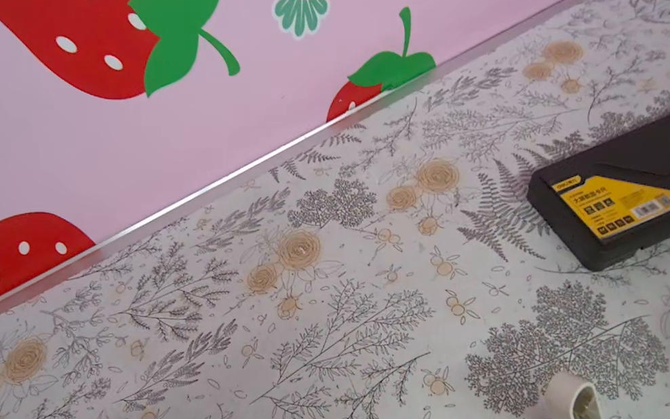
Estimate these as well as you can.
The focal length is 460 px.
Determine whether the spot at pixel (298, 264) is positioned farther from the camera than the spot at pixel (641, 381).
A. Yes
B. No
-> A.
Compute the norm of the vector from the spot at pixel (559, 276) to the spot at pixel (331, 241).
A. 57 cm
B. 33 cm
C. 19 cm
-> C.
Range to the spot at pixel (445, 290)?
A. 37 cm
B. 17 cm
-> A.
Between the spot at pixel (458, 138) and the spot at pixel (393, 278), what's closest to the camera?
A. the spot at pixel (393, 278)
B. the spot at pixel (458, 138)
-> A.
Depth of the spot at pixel (559, 276) from the viewer?
A. 16 cm
B. 7 cm
C. 36 cm
-> C.
How far does the spot at pixel (331, 241) lie from the point of view of this shot?
A. 28 cm
B. 41 cm
-> B.
